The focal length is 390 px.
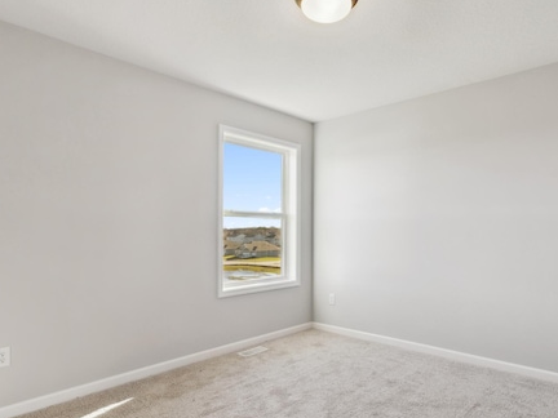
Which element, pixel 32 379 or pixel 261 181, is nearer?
pixel 32 379

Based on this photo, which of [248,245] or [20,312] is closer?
[20,312]

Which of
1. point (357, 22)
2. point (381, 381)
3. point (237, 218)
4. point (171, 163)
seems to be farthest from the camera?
point (237, 218)

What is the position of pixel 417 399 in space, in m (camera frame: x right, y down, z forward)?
(0.96, 1.32, 2.53)

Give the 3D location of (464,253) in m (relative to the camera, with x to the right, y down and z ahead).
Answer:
(1.66, 0.40, 3.29)

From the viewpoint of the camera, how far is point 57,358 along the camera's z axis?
2745mm

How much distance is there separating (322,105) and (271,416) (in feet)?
9.57

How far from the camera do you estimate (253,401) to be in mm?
2602

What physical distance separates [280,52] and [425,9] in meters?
1.05

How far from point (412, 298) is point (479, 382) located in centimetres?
101

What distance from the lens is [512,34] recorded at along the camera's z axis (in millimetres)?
2465

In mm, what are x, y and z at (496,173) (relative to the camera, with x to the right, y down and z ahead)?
(1849, -302, 3121)

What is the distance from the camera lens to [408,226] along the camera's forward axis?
12.1ft

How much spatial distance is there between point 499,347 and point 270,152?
2.98 meters

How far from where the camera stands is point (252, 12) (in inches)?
94.2

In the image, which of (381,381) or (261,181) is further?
(261,181)

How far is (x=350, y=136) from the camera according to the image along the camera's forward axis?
428cm

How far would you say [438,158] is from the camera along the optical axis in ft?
11.5

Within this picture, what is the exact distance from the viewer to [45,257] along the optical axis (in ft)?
8.98

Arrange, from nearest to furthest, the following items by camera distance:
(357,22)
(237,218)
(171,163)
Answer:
(357,22) → (171,163) → (237,218)

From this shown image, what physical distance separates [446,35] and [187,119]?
218 centimetres

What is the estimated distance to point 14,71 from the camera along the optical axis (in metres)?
2.69

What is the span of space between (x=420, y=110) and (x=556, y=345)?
91.8 inches
